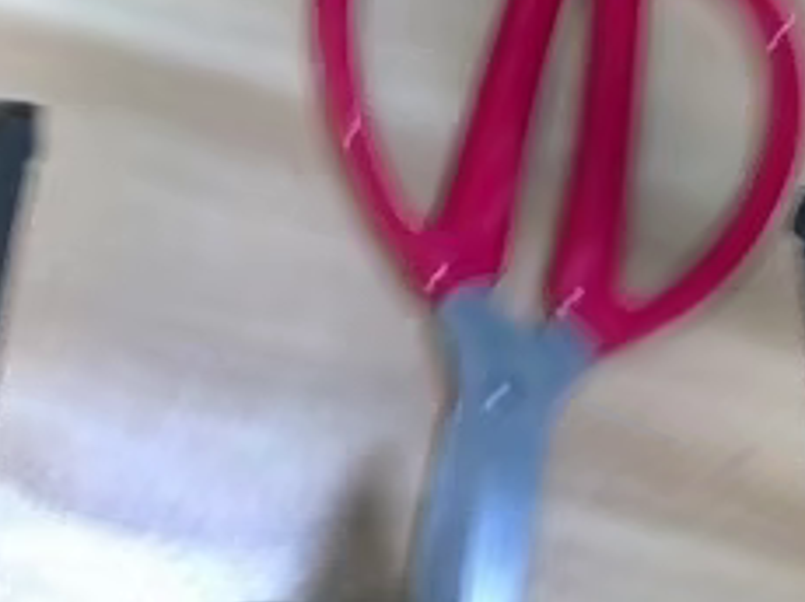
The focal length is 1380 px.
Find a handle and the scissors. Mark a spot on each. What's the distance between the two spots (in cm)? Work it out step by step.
Handle: at (442, 250), depth ≈ 20.0 cm
Scissors: at (512, 372), depth ≈ 19.3 cm
Difference across the image ≈ 1.9 cm
Depth difference = 20.0 - 19.3 = 0.7 cm
Straight-line distance = √(difference across the image² + depth difference²) = √(1.9² + 0.7²) = 2.0 cm
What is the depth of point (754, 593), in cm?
18.6
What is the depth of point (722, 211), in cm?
21.4
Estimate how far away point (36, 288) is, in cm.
18.6
